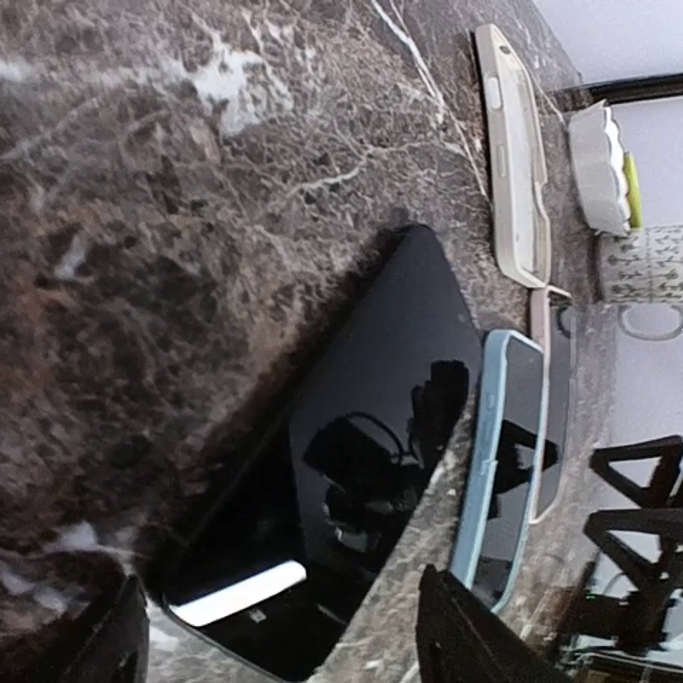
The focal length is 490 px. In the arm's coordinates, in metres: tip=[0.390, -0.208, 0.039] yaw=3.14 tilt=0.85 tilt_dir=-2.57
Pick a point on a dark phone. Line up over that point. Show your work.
Dark phone: pixel (278, 568)
Spot straight below the gripper: (230, 575)
Offset right in the image: about 0.016 m
Offset up in the image: about -0.003 m
Image right, in the arm's axes = (cos(yaw), sin(yaw)) = (cos(3.14), sin(3.14)) = (-1.000, 0.002)
Image up, in the arm's axes = (-sin(yaw), cos(yaw)) = (-0.002, -1.000)
Move = offset right * image right + offset up * image up = 0.016 * (-1.000, 0.002) + (-0.003) * (-0.002, -1.000) = (-0.016, 0.003) m
New position = tip + move = (0.390, -0.208) + (-0.016, 0.003) = (0.374, -0.205) m
Distance to move = sqrt((-0.016)^2 + 0.003^2) = 0.016 m
Lined up already (within 0.02 m)? 0.016 < 0.02, so yes
